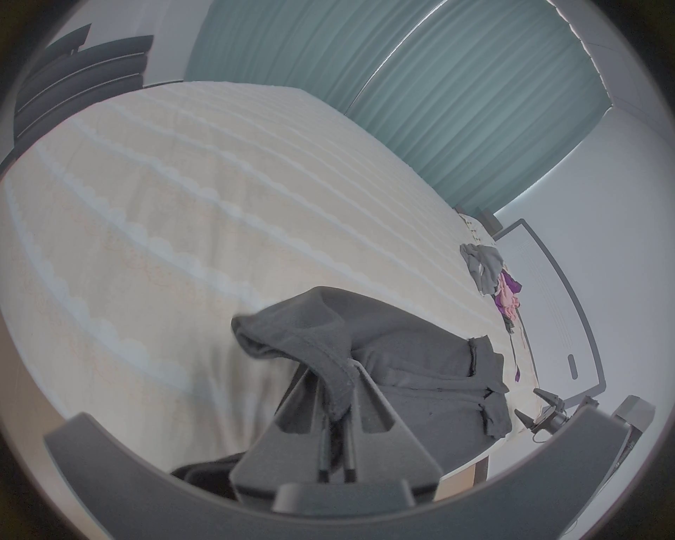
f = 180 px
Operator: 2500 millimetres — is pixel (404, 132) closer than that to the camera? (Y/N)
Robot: Y
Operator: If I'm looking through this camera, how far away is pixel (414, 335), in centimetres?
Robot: About 21.1 centimetres
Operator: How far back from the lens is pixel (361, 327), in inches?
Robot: About 6.7 inches
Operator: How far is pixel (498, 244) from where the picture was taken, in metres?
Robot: About 1.293 metres
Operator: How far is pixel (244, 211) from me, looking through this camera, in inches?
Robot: About 7.0 inches
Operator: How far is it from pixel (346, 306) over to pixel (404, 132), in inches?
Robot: About 63.6 inches
